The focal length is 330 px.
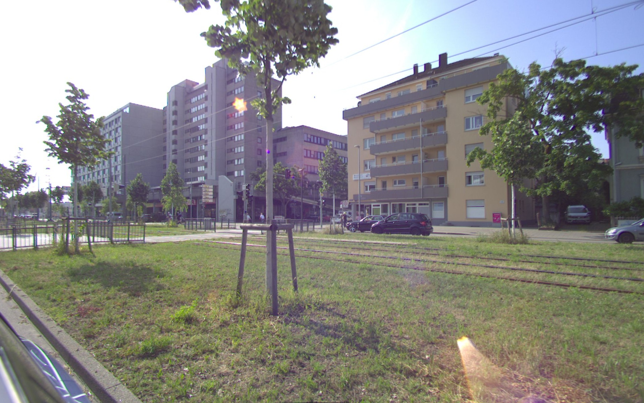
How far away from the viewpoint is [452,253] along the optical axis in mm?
11088

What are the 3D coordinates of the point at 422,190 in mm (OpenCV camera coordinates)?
(11604, -1056, 36780)

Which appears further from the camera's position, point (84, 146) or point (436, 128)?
point (436, 128)

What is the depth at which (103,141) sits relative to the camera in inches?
457

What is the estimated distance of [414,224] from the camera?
848 inches

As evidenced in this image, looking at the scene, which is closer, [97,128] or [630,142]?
[97,128]

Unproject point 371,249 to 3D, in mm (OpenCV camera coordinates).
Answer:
(2028, 1791, 12485)

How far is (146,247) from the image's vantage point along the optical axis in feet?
46.2

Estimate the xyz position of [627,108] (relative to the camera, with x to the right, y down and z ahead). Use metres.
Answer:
(22.51, -6.43, 24.26)

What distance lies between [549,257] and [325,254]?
6893 millimetres

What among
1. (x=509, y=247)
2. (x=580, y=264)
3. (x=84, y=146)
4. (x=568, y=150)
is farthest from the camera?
(x=568, y=150)

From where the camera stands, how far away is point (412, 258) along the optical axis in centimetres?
1030

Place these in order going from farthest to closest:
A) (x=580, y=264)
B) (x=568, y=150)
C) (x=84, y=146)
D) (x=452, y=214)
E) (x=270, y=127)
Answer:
(x=452, y=214)
(x=568, y=150)
(x=84, y=146)
(x=580, y=264)
(x=270, y=127)

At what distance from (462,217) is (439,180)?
5.19 meters

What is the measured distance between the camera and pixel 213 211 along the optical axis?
7656cm

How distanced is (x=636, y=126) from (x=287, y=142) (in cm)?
6423

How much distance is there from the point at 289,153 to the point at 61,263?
70894 mm

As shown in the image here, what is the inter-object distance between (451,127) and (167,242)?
97.3ft

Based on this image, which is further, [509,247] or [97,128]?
[509,247]

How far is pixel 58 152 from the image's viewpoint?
10884mm

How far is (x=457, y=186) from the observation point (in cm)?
3456

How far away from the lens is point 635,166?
1052 inches

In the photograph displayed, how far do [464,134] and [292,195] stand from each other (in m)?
32.8
